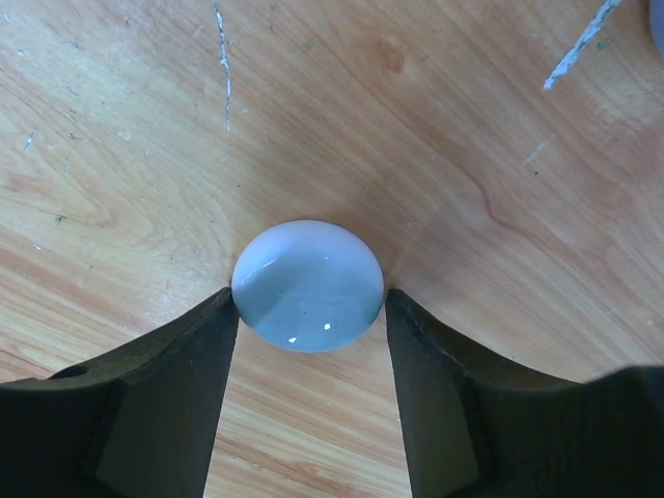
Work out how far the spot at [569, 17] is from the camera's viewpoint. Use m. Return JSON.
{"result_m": 0.095}
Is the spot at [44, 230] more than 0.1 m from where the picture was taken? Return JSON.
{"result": true}
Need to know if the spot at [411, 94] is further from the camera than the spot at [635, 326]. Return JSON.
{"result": false}
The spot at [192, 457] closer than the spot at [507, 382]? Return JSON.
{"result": false}
